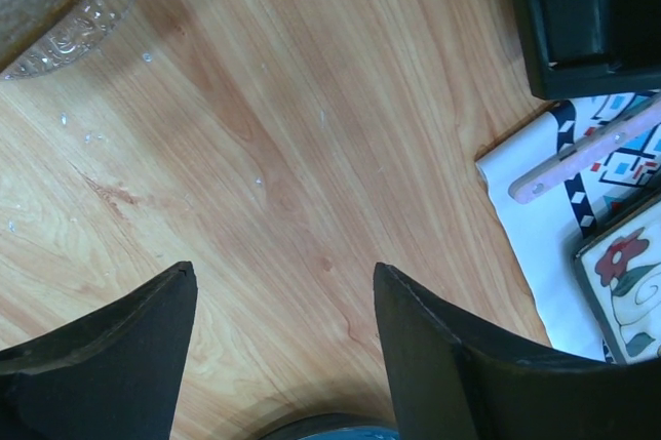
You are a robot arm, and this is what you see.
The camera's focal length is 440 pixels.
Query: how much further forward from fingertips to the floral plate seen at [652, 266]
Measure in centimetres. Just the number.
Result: 7.6
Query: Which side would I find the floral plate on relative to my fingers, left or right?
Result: right
